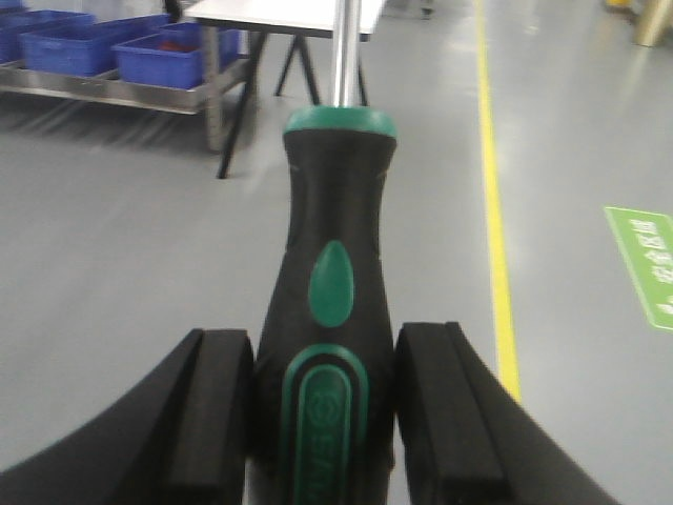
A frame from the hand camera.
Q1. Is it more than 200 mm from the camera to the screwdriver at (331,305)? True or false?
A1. False

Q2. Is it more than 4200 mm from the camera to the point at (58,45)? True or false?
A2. False

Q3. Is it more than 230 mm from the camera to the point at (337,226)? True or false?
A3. False

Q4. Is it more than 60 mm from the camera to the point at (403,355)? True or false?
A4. True

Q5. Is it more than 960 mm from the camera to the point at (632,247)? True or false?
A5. True

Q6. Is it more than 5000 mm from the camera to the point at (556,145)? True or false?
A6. False

